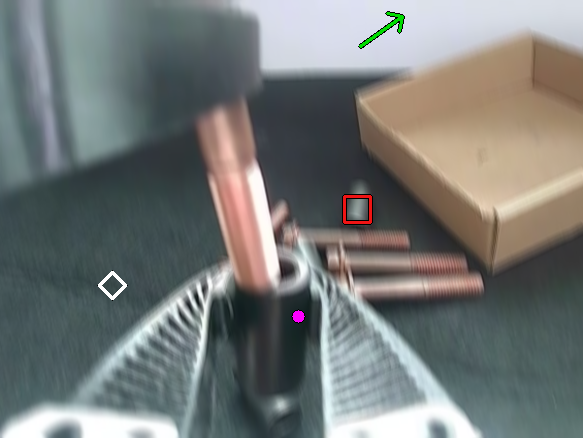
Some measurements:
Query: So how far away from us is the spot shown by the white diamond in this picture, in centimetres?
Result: 30.6 cm
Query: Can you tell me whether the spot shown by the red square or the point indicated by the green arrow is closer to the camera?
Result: the spot shown by the red square
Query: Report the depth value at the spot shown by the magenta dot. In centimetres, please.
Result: 12.2 cm
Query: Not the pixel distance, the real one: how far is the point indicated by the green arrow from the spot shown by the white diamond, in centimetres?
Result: 33.1 cm
